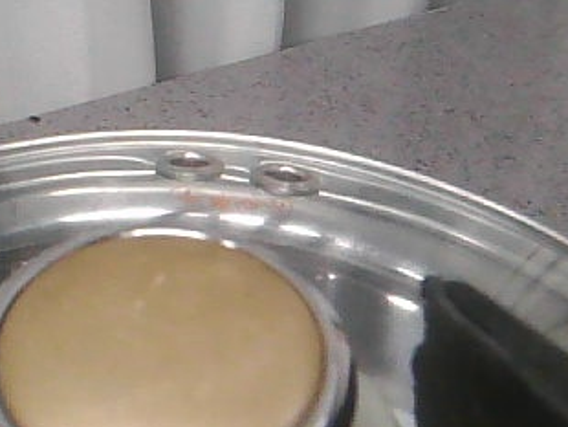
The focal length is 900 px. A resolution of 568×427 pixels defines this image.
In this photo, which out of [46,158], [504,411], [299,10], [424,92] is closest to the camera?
[504,411]

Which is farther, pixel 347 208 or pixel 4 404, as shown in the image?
pixel 347 208

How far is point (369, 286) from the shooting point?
0.708 feet

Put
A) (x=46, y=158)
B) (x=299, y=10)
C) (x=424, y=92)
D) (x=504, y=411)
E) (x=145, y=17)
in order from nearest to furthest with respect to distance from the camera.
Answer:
(x=504, y=411), (x=46, y=158), (x=145, y=17), (x=424, y=92), (x=299, y=10)

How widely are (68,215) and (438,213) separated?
3.38 inches

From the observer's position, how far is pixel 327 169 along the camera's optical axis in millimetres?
218

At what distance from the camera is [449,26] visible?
58.7 cm

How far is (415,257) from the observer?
21.6cm

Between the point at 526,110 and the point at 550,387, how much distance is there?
17.58 inches

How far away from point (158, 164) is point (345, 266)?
0.050 m

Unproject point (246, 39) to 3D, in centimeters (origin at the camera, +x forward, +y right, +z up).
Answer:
(54.0, -2.2, 10.5)

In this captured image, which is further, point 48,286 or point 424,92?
point 424,92

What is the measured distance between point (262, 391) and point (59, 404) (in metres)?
0.020

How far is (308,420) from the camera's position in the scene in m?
0.092

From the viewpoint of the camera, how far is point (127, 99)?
482mm

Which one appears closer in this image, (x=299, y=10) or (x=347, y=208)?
(x=347, y=208)

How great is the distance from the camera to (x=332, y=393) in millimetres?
95

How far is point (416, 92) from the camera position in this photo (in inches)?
20.48

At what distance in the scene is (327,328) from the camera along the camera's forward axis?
101 mm

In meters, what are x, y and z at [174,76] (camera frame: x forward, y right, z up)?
(0.544, -0.066, 0.084)

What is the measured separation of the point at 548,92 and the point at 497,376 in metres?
0.469

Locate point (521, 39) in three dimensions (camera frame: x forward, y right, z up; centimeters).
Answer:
(58.2, 14.7, 11.0)
